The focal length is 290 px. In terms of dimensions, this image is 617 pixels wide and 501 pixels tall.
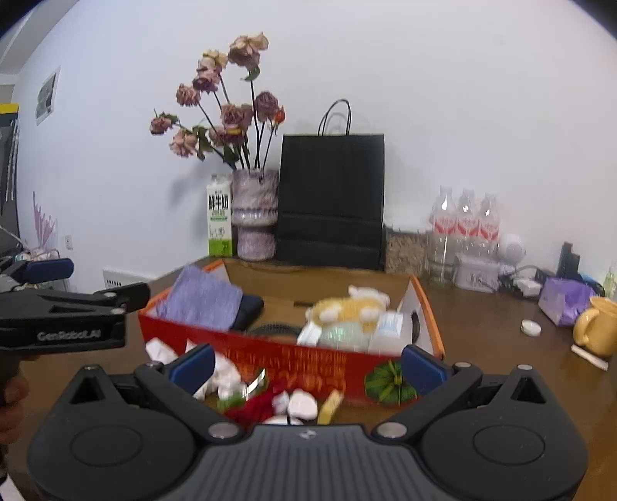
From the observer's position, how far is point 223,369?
27.1 centimetres

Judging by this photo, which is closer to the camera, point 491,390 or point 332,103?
point 491,390

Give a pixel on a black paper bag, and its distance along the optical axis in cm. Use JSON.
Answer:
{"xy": [332, 200], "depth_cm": 65.8}

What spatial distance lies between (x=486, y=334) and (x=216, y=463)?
0.470 meters

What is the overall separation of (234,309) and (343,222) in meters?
0.372

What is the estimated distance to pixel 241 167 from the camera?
28.92 inches

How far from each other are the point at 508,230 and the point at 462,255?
0.638ft

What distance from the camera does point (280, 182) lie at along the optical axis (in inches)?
26.82

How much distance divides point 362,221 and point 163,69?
0.956m

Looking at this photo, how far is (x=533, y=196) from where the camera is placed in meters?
0.583

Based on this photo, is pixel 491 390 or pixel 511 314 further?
pixel 511 314

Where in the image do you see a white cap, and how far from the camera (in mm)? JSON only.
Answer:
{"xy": [531, 328], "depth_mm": 388}

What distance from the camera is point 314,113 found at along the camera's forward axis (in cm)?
70.0

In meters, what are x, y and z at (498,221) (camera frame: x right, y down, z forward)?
(0.483, -0.146, 0.609)

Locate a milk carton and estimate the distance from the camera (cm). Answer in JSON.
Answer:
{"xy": [220, 216], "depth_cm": 77.1}

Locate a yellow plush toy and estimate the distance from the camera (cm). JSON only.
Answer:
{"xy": [351, 308], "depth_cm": 36.6}

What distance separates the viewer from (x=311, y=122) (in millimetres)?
711

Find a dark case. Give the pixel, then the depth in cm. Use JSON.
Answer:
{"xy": [249, 308], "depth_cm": 42.1}

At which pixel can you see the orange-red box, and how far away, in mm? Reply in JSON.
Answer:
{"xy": [293, 357], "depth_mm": 259}

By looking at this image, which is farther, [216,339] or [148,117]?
[148,117]

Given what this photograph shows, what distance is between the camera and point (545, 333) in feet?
1.245

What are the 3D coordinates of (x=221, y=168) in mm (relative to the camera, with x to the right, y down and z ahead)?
(-277, -348, 831)

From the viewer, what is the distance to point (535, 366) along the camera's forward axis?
0.990 ft
